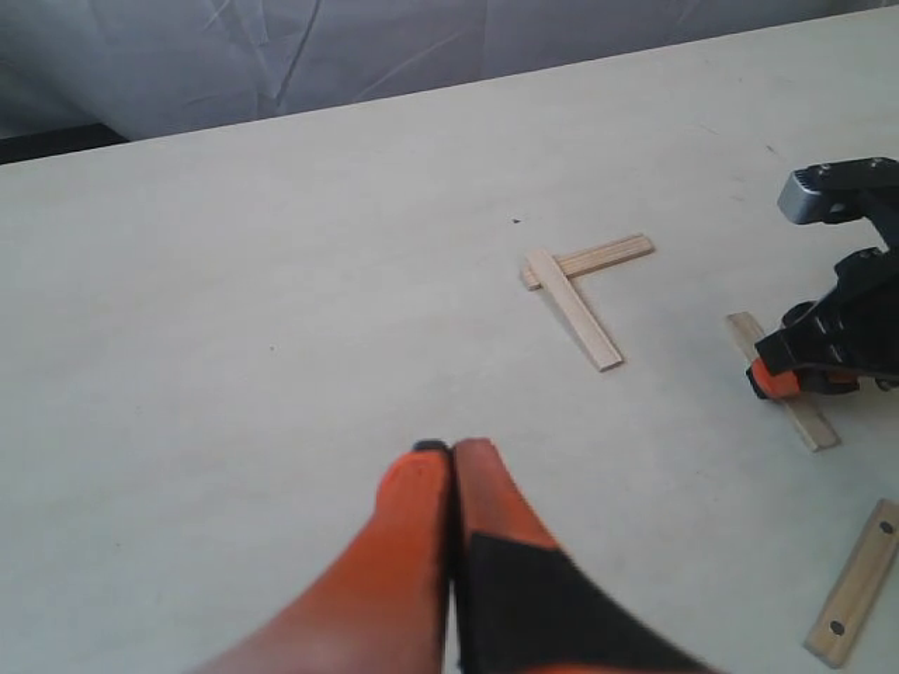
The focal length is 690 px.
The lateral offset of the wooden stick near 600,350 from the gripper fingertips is 11 cm to the right.
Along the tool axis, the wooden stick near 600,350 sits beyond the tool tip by 35 cm.
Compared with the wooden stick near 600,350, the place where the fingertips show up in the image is lower.
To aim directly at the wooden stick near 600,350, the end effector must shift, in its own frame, down.
